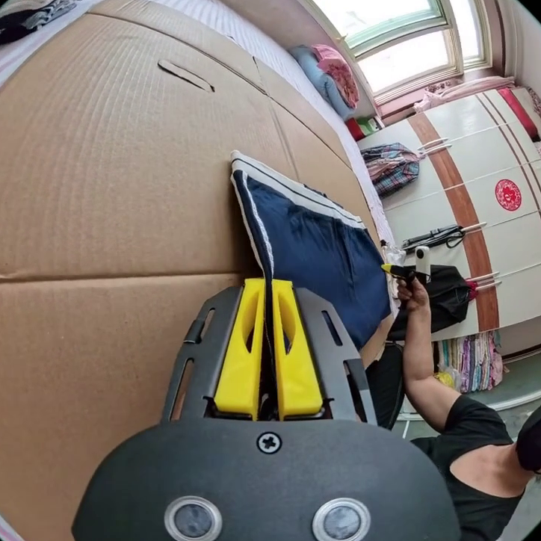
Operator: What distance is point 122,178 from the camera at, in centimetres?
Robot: Roughly 20.0 cm from the viewpoint.
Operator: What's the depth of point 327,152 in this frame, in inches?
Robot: That's 36.4 in.
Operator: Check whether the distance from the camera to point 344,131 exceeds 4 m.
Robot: No
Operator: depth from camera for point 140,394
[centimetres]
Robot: Roughly 16.3 cm.
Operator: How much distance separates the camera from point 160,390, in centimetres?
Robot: About 17.9 cm from the camera.
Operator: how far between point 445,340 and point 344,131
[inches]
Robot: About 122.1 in, straight-line.
